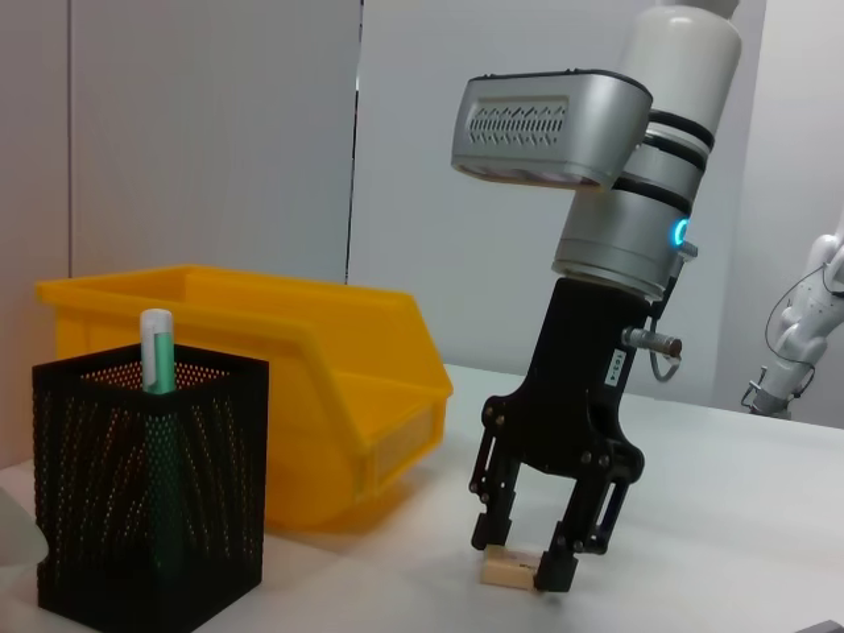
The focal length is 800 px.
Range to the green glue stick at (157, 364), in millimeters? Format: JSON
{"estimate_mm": 383}
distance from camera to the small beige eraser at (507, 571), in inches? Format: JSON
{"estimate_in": 15.8}
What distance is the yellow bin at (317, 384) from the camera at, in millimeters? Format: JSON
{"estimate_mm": 417}
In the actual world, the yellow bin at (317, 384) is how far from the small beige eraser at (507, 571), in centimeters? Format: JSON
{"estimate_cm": 13.4}
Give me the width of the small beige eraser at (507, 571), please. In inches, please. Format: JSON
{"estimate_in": 0.8}
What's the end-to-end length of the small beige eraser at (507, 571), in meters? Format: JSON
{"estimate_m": 0.027}
